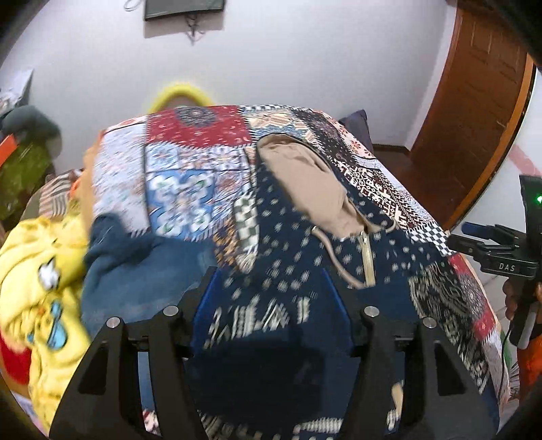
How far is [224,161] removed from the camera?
1.287 ft

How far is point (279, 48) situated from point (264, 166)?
97.6 cm

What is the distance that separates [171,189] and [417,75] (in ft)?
6.54

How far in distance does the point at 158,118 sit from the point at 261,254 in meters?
0.37

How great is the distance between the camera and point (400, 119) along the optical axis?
1468mm

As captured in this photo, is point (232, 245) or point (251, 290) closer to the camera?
point (251, 290)

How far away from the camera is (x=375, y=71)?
3.475ft

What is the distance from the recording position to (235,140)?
428 mm

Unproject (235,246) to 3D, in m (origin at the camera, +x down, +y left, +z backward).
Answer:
(0.041, 0.052, -0.298)

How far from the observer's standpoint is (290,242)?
0.28m

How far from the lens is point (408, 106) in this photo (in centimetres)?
136.5

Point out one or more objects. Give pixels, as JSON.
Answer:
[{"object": "yellow cartoon blanket", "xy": [44, 288]}]

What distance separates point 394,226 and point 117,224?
1.393ft

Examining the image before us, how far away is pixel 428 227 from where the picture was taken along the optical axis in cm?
38.0

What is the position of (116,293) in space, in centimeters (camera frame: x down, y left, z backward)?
(10.3, 21.0, -21.0)

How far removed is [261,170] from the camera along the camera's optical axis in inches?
14.04

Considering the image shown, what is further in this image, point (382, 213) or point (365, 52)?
point (365, 52)
